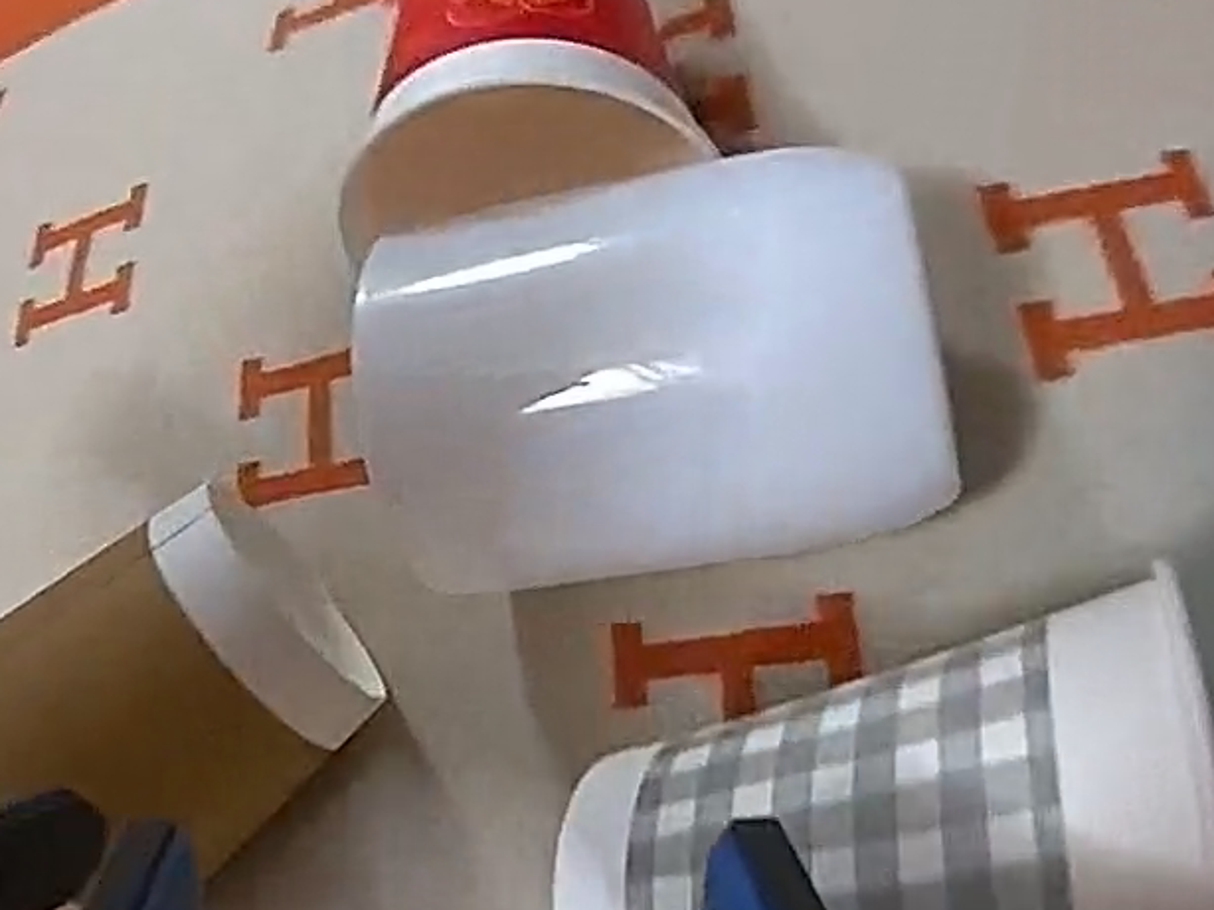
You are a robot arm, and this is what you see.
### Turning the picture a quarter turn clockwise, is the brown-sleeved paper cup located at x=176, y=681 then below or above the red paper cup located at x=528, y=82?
Above.

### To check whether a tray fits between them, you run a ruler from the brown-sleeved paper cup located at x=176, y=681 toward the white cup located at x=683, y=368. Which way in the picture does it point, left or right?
Right.

